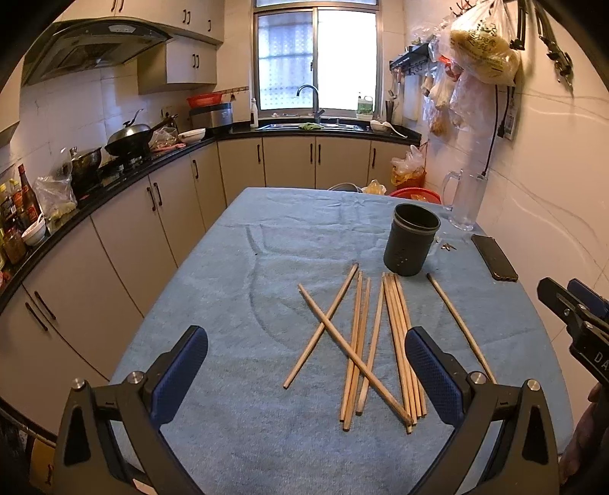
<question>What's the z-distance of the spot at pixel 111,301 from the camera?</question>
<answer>72.7 centimeters.</answer>
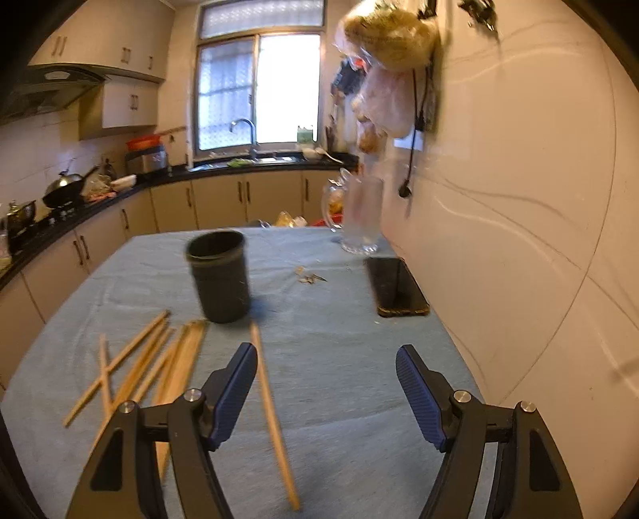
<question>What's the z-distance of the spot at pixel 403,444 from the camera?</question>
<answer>17.7 centimeters.</answer>
